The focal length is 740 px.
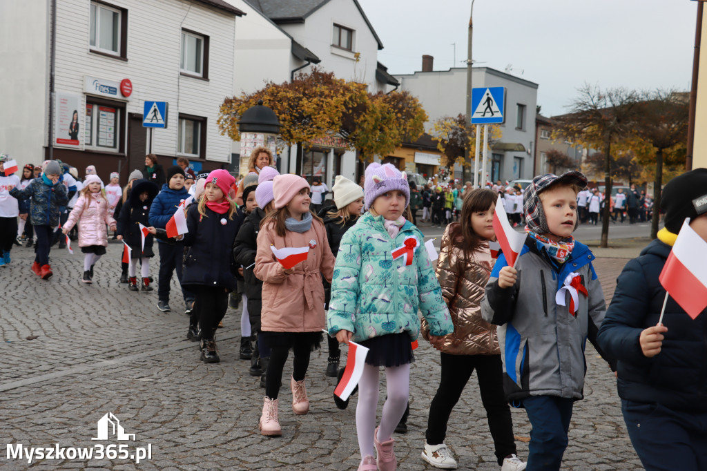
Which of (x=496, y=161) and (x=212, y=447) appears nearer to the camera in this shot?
(x=212, y=447)

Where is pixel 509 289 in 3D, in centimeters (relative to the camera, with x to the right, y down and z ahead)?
(68, 23, 324)

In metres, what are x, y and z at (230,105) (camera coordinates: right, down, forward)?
(-4.40, -4.67, 26.61)

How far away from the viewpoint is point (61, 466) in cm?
421

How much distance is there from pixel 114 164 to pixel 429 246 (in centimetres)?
2118

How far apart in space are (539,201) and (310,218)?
7.40 ft

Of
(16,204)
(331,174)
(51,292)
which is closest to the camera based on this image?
(51,292)

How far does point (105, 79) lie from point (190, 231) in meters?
19.2

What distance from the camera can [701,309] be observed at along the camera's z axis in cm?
257

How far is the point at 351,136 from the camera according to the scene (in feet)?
90.2

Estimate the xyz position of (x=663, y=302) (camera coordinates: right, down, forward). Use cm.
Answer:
(117, 25, 280)

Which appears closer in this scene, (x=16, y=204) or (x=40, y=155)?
(x=16, y=204)

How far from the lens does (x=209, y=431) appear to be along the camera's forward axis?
4.90 meters

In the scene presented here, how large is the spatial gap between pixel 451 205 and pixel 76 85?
48.3 ft

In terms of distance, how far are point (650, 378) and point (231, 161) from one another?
29.0 m

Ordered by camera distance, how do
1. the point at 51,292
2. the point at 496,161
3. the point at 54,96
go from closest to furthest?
the point at 51,292, the point at 54,96, the point at 496,161

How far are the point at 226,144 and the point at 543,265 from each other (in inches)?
1069

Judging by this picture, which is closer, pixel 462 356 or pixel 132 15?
pixel 462 356

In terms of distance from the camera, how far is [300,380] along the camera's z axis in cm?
537

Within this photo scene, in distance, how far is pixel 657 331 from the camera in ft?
8.57

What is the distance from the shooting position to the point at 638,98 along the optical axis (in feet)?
65.1

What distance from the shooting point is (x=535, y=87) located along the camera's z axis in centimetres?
5562

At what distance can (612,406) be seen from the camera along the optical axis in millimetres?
5730
